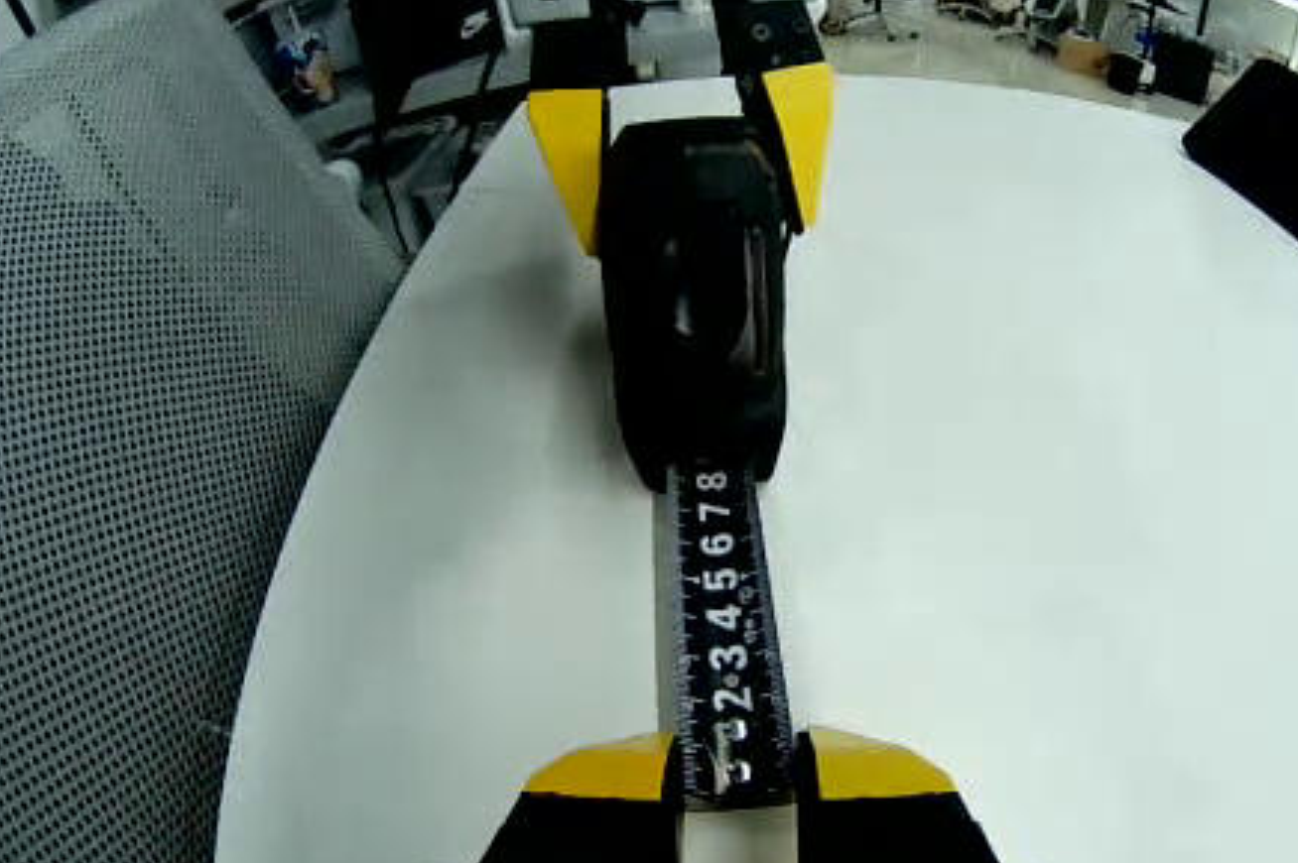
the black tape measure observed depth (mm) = 126
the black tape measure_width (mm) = 22
